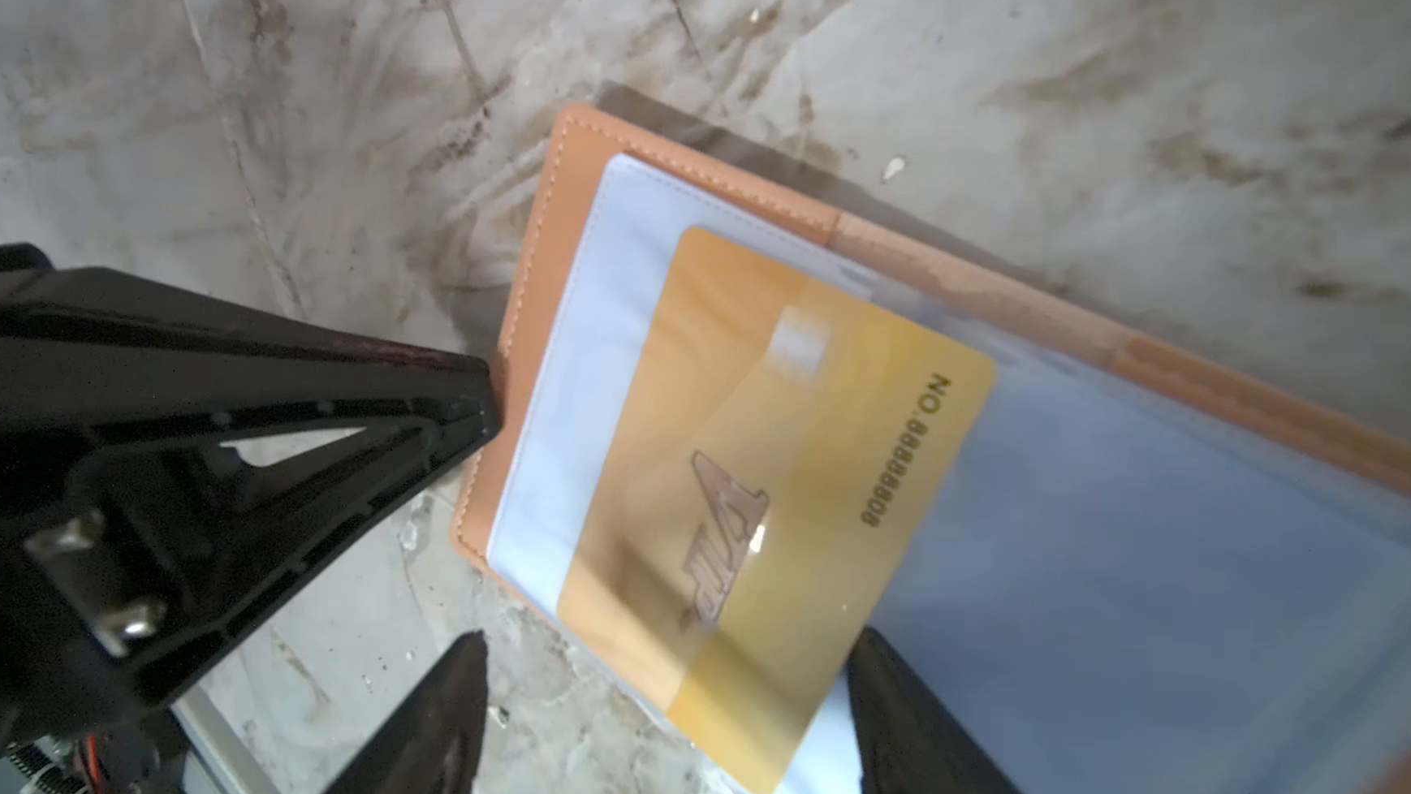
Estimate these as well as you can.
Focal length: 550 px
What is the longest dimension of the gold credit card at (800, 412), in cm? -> Looks like 8.4cm.
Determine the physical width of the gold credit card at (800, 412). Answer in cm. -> It measures about 5.4cm.
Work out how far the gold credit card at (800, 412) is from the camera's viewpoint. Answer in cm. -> About 8.9cm.
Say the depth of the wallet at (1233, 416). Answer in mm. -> Estimated at 73mm.
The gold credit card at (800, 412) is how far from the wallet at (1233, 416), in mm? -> ~57mm
